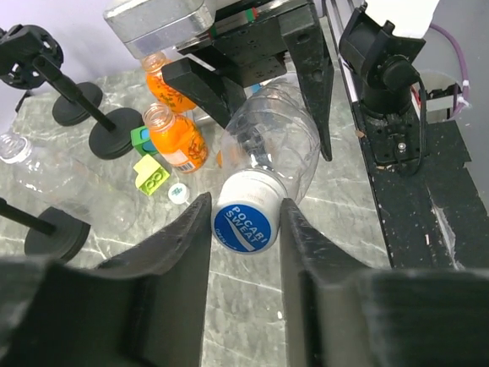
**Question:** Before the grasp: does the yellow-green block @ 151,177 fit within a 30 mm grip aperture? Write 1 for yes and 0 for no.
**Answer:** 0

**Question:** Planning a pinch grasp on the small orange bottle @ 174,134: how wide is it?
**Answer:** ~62 mm

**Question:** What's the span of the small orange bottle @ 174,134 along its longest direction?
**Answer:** ~119 mm

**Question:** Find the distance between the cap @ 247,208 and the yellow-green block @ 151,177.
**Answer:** ~410 mm

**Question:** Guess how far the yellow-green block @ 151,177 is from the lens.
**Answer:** ~508 mm

